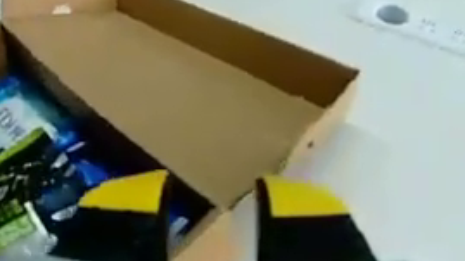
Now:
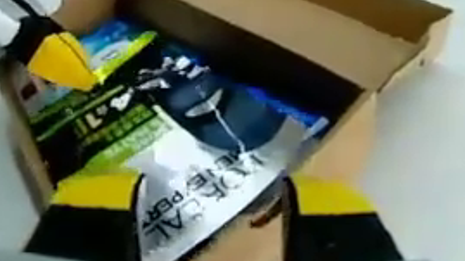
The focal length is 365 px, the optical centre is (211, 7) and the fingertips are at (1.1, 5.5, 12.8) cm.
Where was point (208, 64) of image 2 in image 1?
[83, 139]
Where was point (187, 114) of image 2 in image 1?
[53, 217]
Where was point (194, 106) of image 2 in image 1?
[62, 209]
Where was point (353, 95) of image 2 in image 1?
[205, 208]
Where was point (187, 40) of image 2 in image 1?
[70, 110]
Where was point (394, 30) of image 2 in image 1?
[296, 88]
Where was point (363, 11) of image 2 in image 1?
[263, 68]
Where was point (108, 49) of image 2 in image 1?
[0, 105]
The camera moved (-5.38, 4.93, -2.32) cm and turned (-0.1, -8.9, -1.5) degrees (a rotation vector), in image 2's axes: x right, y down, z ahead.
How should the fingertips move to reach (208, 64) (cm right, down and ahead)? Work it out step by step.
Same point in image 1: (83, 139)
Lens distortion: too large to triangulate
Depth by eye ≈ 27.3 cm
Right of the camera = (x - centre x) * depth / focal length = (208 - 211) * 27.3 / 365 = -0.2 cm
Down from the camera = (y - centre y) * depth / focal length = (64 - 7) * 27.3 / 365 = 4.3 cm
From the fingertips = (right, down, depth) - fingertips = (-0.2, 4.3, 27.3) - (1.1, 5.5, 12.8) = (-1.3, -1.2, 14.5) cm
Between the fingers? no
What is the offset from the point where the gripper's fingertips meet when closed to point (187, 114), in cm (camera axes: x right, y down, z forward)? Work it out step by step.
Same point in image 1: (53, 217)
Lens distortion: too large to triangulate
Depth by eye ≈ 20.4 cm
Right of the camera ≈ -1.4 cm
Down from the camera ≈ 6.2 cm
From the fingertips = (right, down, depth) - fingertips = (-1.4, 6.2, 20.4) - (1.1, 5.5, 12.8) = (-2.5, 0.7, 7.6) cm
Between the fingers? no
